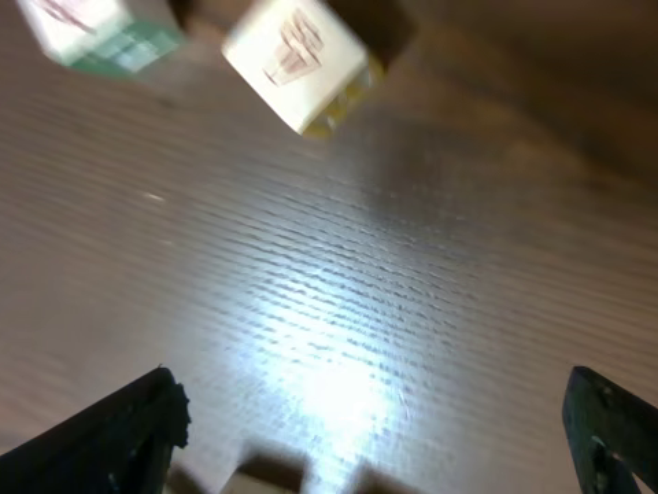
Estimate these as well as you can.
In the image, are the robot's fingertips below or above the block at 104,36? below
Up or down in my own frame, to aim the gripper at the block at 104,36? up
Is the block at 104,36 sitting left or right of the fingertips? left
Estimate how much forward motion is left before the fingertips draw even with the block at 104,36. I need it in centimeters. 7.7 cm
